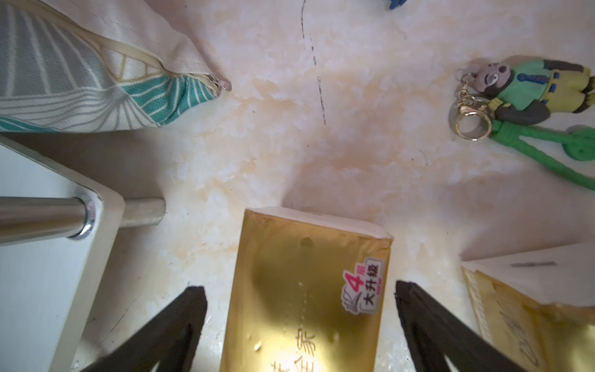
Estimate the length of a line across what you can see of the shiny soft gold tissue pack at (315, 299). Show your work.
Physical span ≈ 7.9 cm
Edge pixels: (232, 287), (381, 309)
Span in pixels = √((381 − 232)² + (309 − 287)²) = 151 px
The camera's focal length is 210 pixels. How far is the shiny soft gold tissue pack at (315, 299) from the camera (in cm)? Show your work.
Distance = focal length × physical span / span in pixels = 210 × 7.9 / 151 = 11.0 cm
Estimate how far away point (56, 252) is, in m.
0.153
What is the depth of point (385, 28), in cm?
18.6
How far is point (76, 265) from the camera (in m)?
0.148
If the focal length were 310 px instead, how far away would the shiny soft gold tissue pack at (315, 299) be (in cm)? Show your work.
Distance = focal length × physical span / span in pixels = 310 × 7.9 / 151 = 16.2 cm
